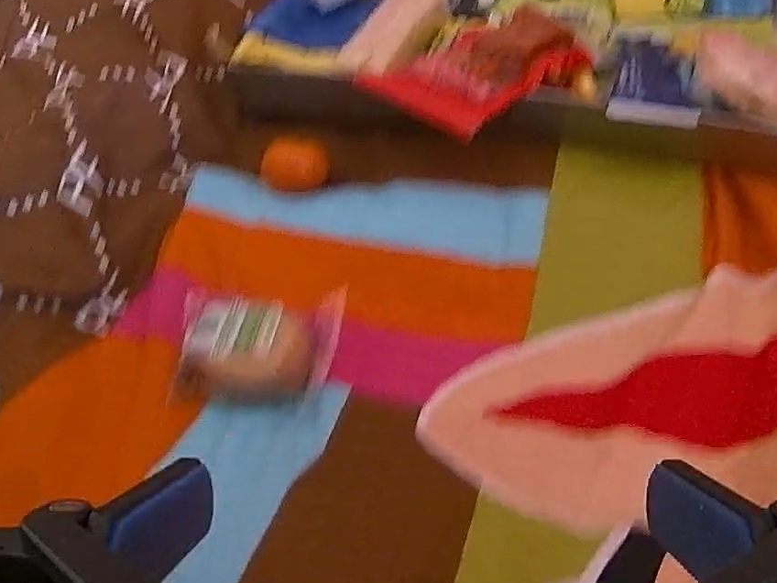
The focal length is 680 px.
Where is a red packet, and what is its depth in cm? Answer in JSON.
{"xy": [470, 69], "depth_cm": 34.0}
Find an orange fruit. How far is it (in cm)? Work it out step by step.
Pixel: (296, 165)
Opposite edges: (260, 164), (332, 164)
Size in pixels = 332 − 260 = 72 px
Real size ≈ 3.9 cm
Distance from the camera = focal length × real size / size in pixels = 680 × 3.9 / 72 = 36.8 cm
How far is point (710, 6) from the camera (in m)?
0.456
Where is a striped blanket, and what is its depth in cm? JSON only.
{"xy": [653, 234], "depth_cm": 31.4}
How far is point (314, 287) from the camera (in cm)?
31.2
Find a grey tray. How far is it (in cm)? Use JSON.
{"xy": [717, 128], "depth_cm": 30.9}
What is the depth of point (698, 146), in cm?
32.4
